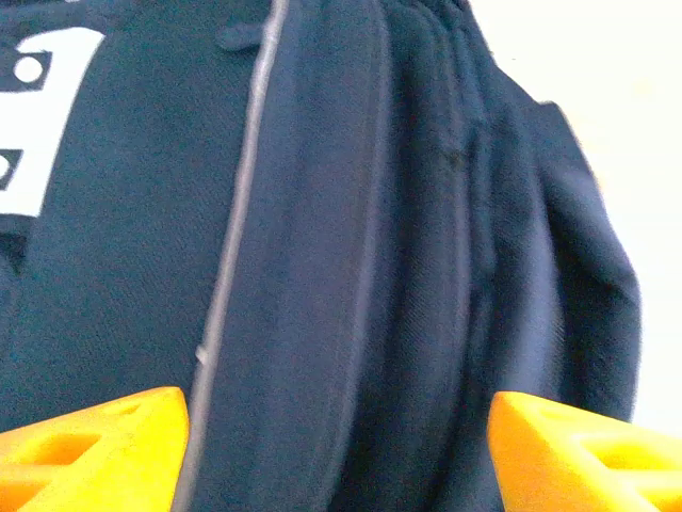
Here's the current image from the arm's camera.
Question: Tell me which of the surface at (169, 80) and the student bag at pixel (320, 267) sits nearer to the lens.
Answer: The student bag at pixel (320, 267) is nearer.

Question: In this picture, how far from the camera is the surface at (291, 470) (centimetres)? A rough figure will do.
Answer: Approximately 12 centimetres.

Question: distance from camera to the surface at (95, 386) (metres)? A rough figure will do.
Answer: Somewhere near 0.15 metres.

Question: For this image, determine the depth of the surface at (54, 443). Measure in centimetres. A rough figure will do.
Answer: I'd say 7 centimetres.

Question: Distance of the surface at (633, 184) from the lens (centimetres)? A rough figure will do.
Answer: The depth is 20 centimetres.

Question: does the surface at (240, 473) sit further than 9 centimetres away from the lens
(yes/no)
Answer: yes

